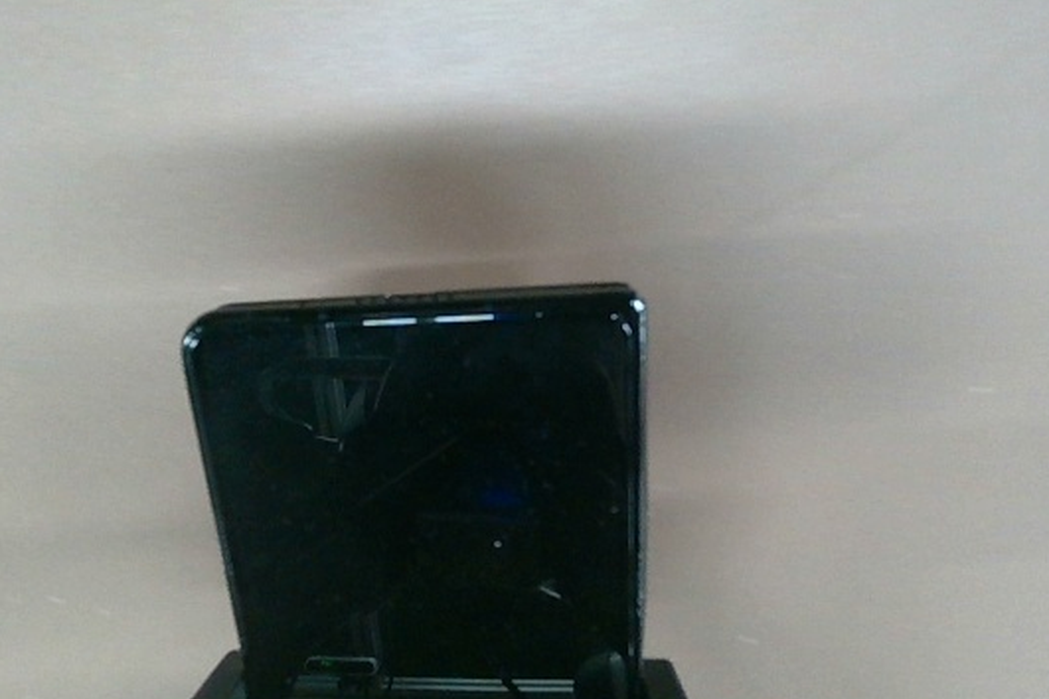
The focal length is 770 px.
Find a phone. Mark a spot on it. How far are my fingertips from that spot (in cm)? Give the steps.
Where the fingertips would meet: pixel (456, 686), depth ≈ 16.4 cm
Phone: pixel (425, 459), depth ≈ 11.8 cm
Forward = object depth - fingertip depth = 11.8 - 16.4 = -4.6 cm
Right of the fingertips ≈ -0.2 cm
Down from the fingertips ≈ -5.2 cm
Total distance = sqrt(forward^2 + right^2 + down^2) = sqrt((-4.6)^2 + (-0.2)^2 + (-5.2)^2) = 6.9 cm
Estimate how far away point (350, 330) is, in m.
0.113
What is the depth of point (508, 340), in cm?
11.2
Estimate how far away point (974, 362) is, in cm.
19.2
